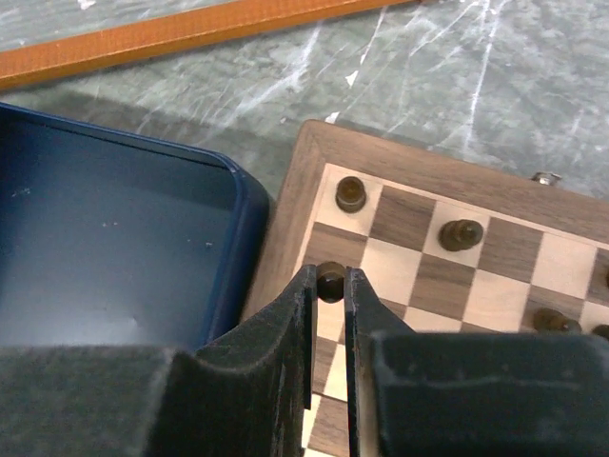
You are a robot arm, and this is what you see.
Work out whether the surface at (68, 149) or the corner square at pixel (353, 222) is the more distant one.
the surface at (68, 149)
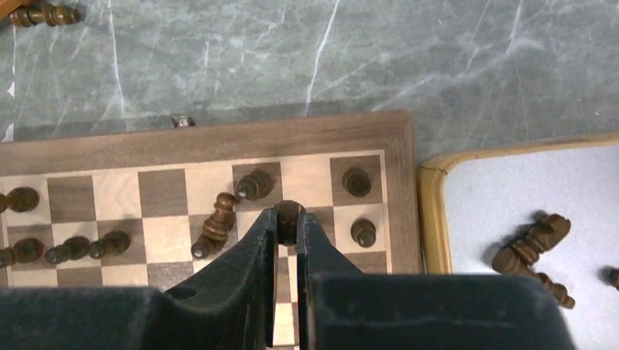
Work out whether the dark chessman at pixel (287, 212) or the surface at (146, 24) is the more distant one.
the surface at (146, 24)
